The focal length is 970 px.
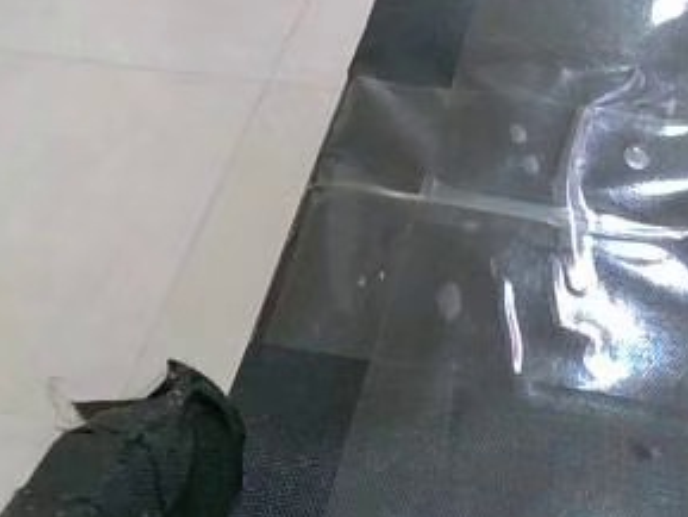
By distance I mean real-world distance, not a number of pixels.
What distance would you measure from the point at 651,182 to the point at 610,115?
0.020m

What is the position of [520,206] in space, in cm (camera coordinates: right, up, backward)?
(2.7, 0.8, -15.1)

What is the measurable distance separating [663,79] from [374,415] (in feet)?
0.295

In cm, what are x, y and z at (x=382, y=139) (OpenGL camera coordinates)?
(0.7, 2.0, -16.9)

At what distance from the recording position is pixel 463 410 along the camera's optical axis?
124 mm

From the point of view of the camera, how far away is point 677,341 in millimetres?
127

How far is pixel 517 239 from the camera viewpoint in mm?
145

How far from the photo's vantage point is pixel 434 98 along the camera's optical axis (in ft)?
0.578

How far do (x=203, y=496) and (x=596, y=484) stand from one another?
49 millimetres

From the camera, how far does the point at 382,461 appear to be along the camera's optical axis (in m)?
0.121

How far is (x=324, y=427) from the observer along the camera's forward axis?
0.414 feet

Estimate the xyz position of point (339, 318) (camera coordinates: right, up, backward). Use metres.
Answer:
(0.000, -0.009, -0.141)

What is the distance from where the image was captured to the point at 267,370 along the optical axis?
5.32 inches

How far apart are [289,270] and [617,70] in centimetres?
7.5

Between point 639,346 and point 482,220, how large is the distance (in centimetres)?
3.4

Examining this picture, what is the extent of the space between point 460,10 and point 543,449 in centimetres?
11.0

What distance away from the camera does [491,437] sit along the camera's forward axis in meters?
0.121

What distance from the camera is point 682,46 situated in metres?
0.182
